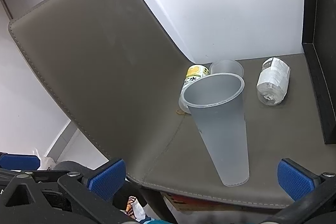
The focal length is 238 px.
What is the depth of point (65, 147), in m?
1.06
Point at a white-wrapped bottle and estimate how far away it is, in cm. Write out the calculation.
Position in the image: (273, 80)
Edge pixels: (258, 78), (289, 84)
Apparent span = sqrt((289 - 258)^2 + (84 - 78)^2) = 32 px
Actual span: about 6.9 cm
Depth = focal length * actual span / apparent span = 238 * 6.9 / 32 = 51.3 cm
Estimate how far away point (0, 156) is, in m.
0.19
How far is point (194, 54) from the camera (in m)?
0.74
